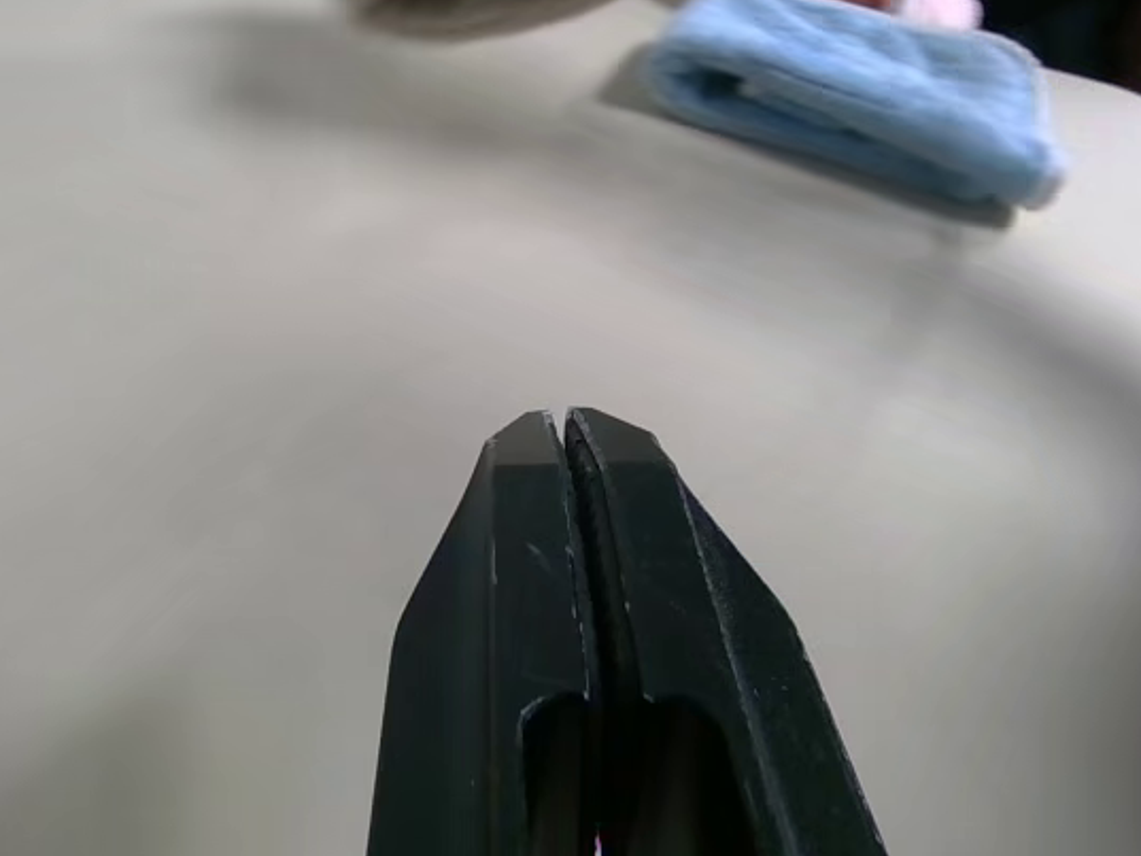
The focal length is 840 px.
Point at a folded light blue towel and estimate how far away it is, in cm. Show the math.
Position in the image: (865, 90)
Edge pixels: (665, 28), (1058, 151)
Apparent span = √((1058 − 665)² + (151 − 28)²) = 412 px
Real span ≈ 16.7 cm
Distance = focal length × real span ÷ apparent span = 840 × 16.7 ÷ 412 = 34.0 cm
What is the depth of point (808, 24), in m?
0.40
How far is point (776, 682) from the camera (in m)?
0.06
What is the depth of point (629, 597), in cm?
6.4
